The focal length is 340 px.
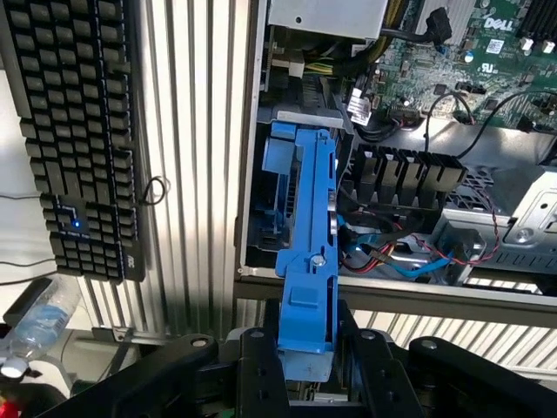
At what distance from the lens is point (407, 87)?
352mm

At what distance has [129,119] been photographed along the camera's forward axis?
37.8 centimetres

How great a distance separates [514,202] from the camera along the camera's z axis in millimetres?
340

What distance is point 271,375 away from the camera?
87 mm

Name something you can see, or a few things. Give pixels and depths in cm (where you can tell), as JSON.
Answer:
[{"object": "disk", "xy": [304, 218]}, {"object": "keyboard", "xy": [77, 130], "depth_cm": 37.9}, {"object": "water bottle", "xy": [36, 327]}]

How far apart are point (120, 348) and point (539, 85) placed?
32.22 inches

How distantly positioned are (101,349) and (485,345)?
72.87 inches

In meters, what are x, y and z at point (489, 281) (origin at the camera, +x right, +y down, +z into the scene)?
(0.246, 0.080, 0.395)

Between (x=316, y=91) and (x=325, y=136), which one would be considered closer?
(x=325, y=136)

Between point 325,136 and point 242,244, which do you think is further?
point 242,244

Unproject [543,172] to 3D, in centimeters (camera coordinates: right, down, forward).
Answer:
(24.6, -3.7, 31.4)

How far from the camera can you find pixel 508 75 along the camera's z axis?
0.341 meters

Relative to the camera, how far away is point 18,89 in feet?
1.172

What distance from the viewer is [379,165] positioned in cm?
32.5

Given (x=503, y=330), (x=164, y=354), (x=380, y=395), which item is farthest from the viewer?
(x=503, y=330)

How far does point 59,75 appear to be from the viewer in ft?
1.133

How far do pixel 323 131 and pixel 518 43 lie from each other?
0.243 metres

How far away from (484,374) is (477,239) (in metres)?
0.237
